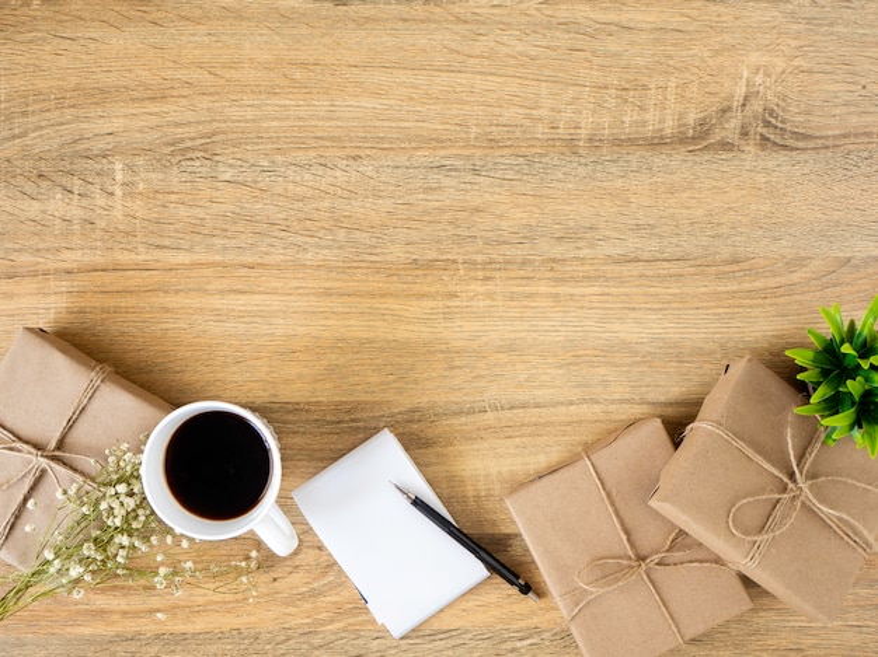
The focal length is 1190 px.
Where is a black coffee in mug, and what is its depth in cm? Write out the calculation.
Location: (218, 465)
Endpoints: (195, 415), (239, 516)
Size in pixels = sqrt((239 - 195)**2 + (516 - 415)**2) = 110 px
True size ~ 7.4 cm
Distance from the camera = focal length * true size / size in pixels = 1190 * 7.4 / 110 = 80.1 cm
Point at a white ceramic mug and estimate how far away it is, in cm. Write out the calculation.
Location: (198, 523)
Endpoints: (150, 436), (298, 544)
Size in pixels = sqrt((298 - 150)**2 + (544 - 436)**2) = 183 px
True size ~ 12.0 cm
Distance from the camera = focal length * true size / size in pixels = 1190 * 12.0 / 183 = 78.0 cm
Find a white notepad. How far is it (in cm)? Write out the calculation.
Location: (386, 535)
Endpoints: (338, 460), (436, 611)
Size in pixels = sqrt((436 - 338)**2 + (611 - 460)**2) = 180 px
True size ~ 12.9 cm
Distance from the camera = focal length * true size / size in pixels = 1190 * 12.9 / 180 = 85.3 cm
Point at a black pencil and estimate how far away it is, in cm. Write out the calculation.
Location: (469, 544)
Endpoints: (390, 482), (539, 598)
Size in pixels = sqrt((539 - 390)**2 + (598 - 482)**2) = 189 px
True size ~ 13.3 cm
Distance from the camera = focal length * true size / size in pixels = 1190 * 13.3 / 189 = 83.7 cm
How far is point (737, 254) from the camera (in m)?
0.862
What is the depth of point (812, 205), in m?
0.863
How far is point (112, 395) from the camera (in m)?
0.812
